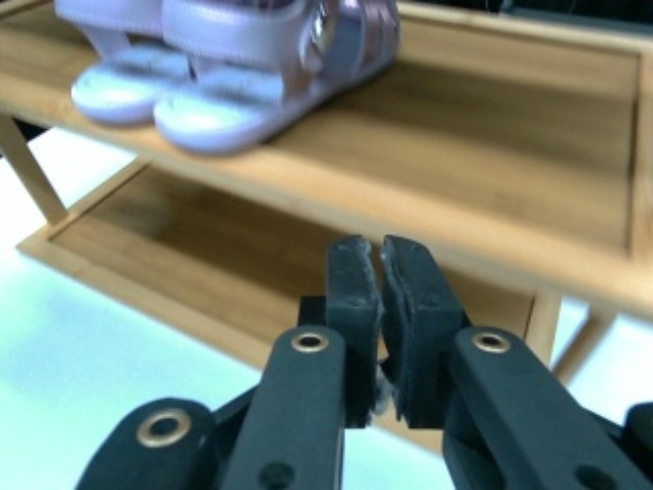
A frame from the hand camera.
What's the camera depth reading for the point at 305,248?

around 413 millimetres

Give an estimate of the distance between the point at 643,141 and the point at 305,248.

around 276 millimetres

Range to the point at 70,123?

around 233 millimetres

